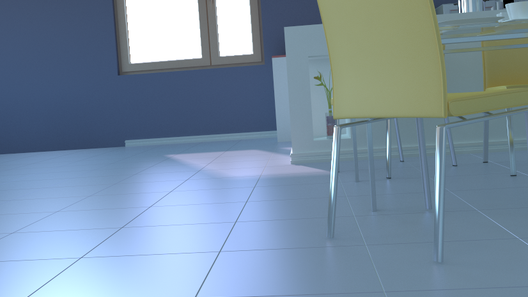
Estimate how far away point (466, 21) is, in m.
1.920
